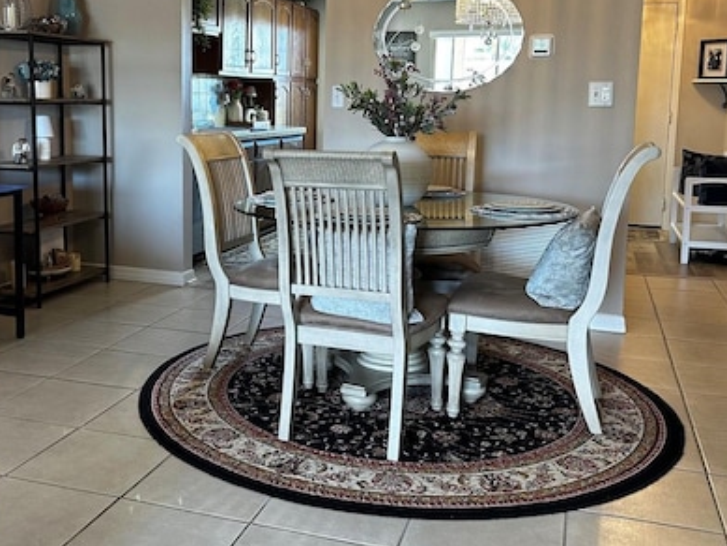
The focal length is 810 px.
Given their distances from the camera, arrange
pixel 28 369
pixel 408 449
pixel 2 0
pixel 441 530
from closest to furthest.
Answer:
pixel 441 530 → pixel 408 449 → pixel 28 369 → pixel 2 0

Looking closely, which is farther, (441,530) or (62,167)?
(62,167)

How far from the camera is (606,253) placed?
2729 millimetres

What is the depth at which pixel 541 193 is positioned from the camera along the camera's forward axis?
4.29 metres

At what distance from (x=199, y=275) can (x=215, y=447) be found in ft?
8.34

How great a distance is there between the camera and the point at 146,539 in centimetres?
215

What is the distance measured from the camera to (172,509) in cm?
231

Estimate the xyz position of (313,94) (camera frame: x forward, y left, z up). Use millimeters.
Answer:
(7832, 499, 1762)

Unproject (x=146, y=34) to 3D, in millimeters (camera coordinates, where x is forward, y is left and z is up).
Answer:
(4646, 1300, 1430)

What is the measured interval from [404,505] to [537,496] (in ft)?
1.31

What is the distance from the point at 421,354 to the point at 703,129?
5.06 metres

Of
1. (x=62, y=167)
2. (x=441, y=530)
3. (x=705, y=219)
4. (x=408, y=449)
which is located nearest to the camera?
(x=441, y=530)

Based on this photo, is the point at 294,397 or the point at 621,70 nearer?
the point at 294,397

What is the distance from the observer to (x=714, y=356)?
13.0ft

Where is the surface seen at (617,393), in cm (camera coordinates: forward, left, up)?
(337, -100, -47)

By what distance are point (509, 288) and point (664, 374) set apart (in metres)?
1.04

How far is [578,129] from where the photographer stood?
13.8 feet

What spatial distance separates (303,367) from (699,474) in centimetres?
146

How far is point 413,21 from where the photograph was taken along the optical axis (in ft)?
14.3

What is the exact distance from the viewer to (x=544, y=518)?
238 cm

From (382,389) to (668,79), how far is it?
17.6 feet

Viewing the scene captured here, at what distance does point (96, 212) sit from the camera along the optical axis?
4858mm

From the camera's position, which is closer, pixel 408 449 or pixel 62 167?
pixel 408 449
